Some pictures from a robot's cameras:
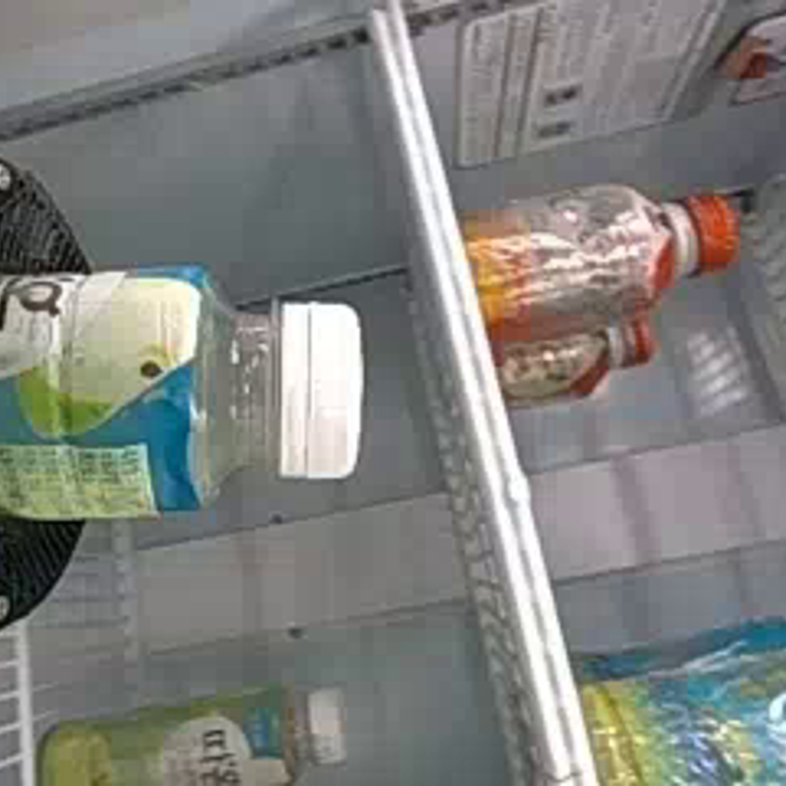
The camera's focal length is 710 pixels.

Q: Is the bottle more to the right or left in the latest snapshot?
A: left
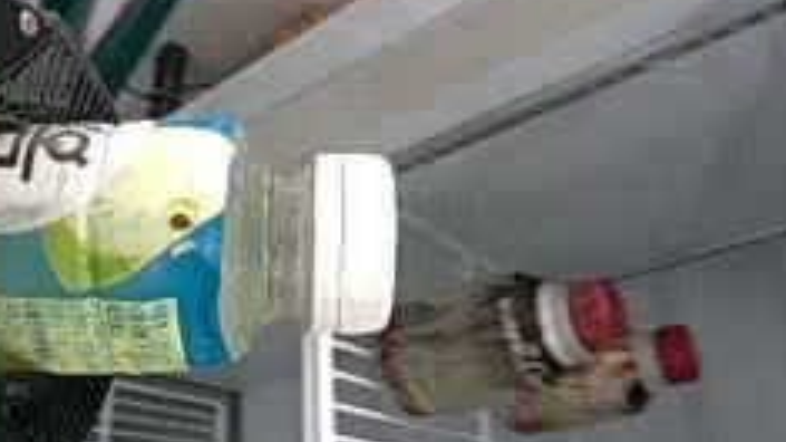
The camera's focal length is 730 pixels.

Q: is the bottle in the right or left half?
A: left
